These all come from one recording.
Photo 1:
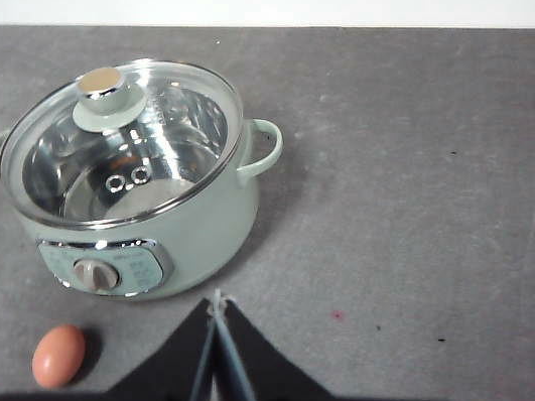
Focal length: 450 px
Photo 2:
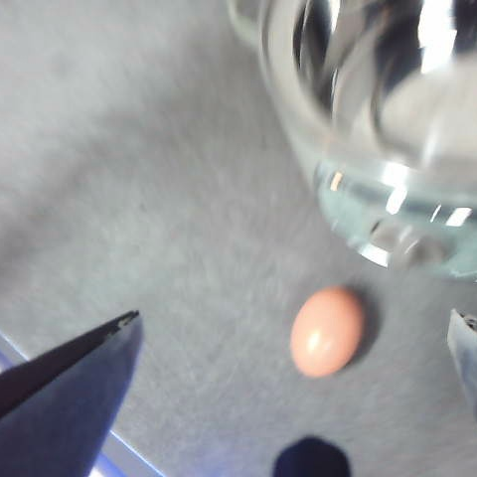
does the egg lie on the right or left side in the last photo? right
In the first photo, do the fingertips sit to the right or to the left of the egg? right
